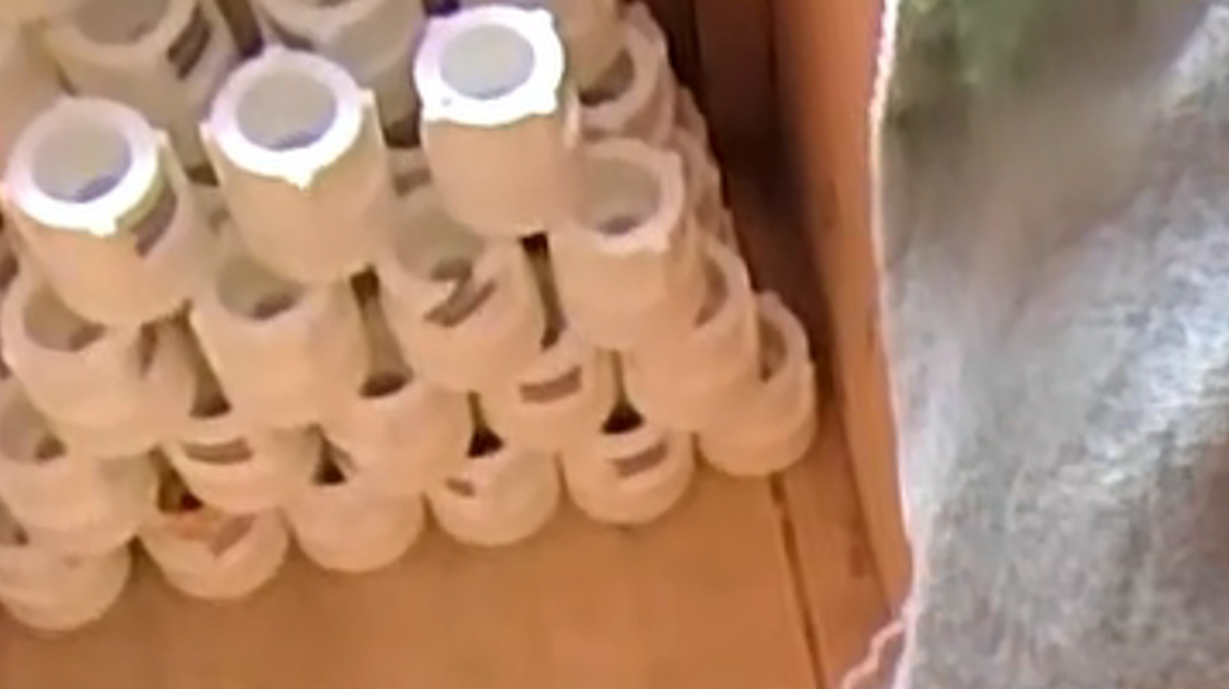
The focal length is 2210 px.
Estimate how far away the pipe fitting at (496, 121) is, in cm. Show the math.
Edge pixels: (496, 4), (496, 237)
True size ≈ 5.8 cm
Apparent size = 237 - 4 = 233 px
Depth = focal length × true size / apparent size = 2210 × 5.8 / 233 = 55.0 cm
